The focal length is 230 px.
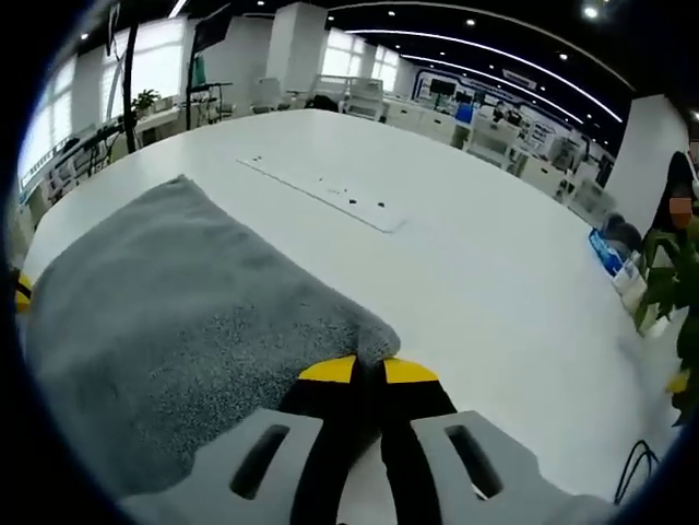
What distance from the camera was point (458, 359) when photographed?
0.132m

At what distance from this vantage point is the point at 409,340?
0.458ft

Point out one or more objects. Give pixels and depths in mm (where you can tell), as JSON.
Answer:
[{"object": "towel", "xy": [164, 317]}, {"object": "flat socket strip", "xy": [322, 194], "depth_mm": 262}, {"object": "table", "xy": [492, 273], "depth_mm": 204}, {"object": "plant", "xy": [671, 279]}, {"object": "blue pack", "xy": [608, 255]}]

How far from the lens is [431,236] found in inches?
9.17

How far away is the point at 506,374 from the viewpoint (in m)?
0.124

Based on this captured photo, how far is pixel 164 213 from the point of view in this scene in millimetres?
177

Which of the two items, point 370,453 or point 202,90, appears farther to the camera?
point 202,90

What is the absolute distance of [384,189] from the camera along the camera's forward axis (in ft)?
0.981

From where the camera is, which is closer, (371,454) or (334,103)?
(371,454)

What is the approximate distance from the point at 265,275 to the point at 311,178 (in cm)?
18.4

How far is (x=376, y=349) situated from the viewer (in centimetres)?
11.0

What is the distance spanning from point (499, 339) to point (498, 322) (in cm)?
1.7

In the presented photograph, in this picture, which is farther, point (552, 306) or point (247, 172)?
point (247, 172)

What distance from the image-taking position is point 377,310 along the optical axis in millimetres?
155

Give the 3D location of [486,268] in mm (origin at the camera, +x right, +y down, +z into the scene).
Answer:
(125, 13, 209)

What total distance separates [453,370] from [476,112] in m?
3.158

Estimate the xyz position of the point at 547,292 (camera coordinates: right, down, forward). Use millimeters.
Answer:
(209, 42, 196)

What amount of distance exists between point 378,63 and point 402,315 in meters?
7.036
